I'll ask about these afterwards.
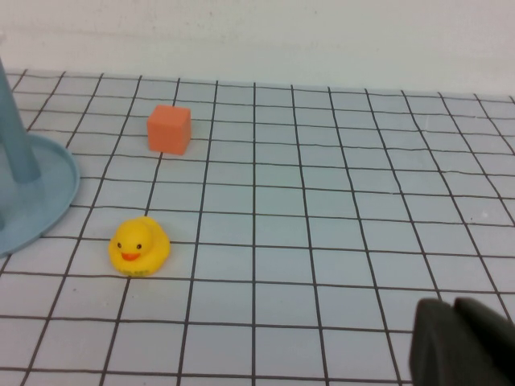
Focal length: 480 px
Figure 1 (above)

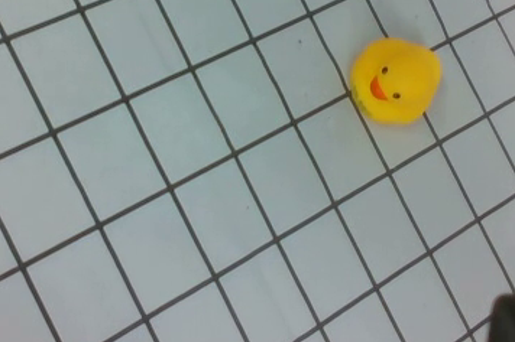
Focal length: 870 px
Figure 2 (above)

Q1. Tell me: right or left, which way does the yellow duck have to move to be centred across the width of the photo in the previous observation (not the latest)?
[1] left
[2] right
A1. 2

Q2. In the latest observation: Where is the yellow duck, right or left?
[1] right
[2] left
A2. 1

